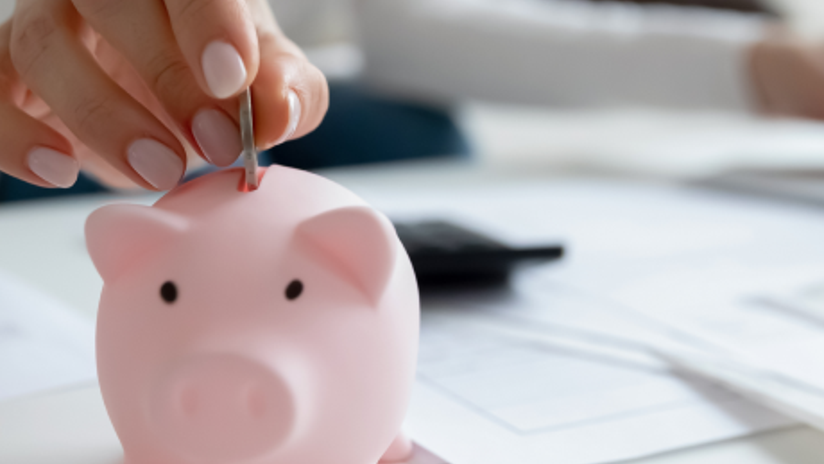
### How far into the scene is the paper document at x=556, y=402, counting from the camera? Report lengths in centimetres.
It's roughly 36.1 cm from the lens.

### If I'm looking through this camera, how far away is the pink piggy bank at x=255, y=353? Report lengths in centimetres.
Looks like 26.1 cm.

